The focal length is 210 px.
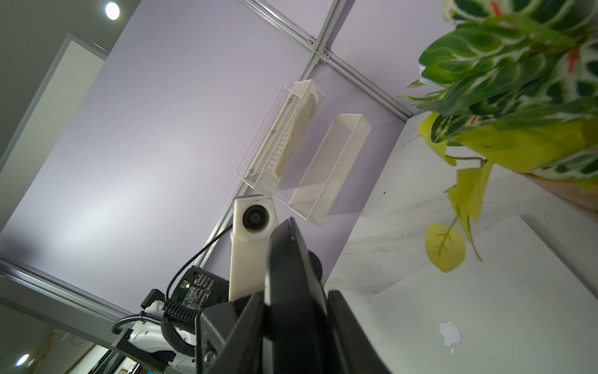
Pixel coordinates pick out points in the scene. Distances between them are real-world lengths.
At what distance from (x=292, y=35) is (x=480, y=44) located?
0.689 metres

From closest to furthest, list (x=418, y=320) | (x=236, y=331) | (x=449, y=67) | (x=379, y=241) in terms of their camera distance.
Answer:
(x=236, y=331) → (x=449, y=67) → (x=418, y=320) → (x=379, y=241)

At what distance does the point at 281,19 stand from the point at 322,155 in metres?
0.423

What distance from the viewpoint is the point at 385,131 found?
30.17 inches

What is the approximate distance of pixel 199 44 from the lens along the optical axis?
660 millimetres

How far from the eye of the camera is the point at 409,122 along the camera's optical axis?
28.89 inches

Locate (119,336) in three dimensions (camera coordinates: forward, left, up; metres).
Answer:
(0.344, 0.288, -0.235)

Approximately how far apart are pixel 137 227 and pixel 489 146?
2.724ft

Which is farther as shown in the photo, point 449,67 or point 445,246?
point 445,246

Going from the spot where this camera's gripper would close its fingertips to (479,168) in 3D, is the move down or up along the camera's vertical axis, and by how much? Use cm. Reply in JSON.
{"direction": "up", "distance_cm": 6.0}

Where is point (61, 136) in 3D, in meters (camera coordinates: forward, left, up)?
(0.625, 0.698, 0.127)

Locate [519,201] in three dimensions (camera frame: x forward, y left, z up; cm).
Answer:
(31.7, -33.8, -2.6)

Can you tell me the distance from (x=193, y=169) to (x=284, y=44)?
1.592ft

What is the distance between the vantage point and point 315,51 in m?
0.697

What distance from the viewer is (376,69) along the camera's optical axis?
668 millimetres

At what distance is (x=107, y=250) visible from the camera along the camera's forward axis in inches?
25.74

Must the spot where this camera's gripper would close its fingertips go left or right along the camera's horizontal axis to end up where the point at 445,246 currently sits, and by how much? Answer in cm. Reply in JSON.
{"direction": "right", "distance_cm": 12.6}

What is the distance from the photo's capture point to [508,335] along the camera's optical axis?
248 mm

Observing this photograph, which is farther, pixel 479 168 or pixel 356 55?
pixel 356 55

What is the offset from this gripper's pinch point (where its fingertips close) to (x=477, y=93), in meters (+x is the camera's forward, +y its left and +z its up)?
(0.035, -0.113, 0.102)

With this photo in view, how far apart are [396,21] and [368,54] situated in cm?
13.1

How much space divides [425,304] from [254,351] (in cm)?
39.2

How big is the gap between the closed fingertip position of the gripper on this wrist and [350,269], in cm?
57.6

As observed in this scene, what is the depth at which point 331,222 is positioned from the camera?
749 millimetres

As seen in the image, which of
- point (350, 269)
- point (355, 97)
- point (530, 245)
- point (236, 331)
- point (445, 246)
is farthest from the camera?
point (355, 97)

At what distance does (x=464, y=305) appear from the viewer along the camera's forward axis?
302mm

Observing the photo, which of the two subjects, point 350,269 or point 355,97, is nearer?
point 350,269
